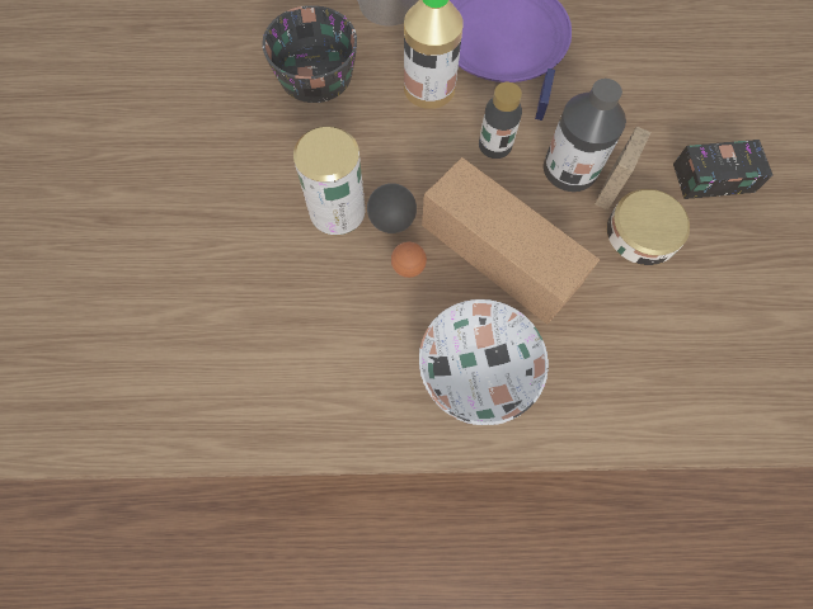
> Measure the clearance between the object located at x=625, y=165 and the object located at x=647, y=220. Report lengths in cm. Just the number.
0.6
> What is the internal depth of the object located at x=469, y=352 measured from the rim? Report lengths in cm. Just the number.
4.7
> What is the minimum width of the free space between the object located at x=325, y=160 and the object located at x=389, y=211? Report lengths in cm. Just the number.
0.4
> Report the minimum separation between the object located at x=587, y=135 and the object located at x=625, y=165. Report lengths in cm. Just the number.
1.1
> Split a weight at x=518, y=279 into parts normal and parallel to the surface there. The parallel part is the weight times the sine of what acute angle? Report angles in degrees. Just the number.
90
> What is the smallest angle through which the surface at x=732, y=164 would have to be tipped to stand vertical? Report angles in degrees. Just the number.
90
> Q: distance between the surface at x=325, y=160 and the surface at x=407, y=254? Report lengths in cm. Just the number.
13.2
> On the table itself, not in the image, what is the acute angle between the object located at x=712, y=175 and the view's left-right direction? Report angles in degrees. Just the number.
6
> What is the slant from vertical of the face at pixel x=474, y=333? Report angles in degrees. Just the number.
55
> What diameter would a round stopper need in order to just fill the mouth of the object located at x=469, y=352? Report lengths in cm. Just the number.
12.5
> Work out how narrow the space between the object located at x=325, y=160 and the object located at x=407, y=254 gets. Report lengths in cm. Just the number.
5.7
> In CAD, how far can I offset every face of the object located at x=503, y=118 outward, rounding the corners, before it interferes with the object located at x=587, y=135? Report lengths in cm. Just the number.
4.2
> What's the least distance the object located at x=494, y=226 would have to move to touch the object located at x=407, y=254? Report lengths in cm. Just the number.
3.1
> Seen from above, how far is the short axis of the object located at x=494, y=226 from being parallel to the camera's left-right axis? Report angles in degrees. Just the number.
50
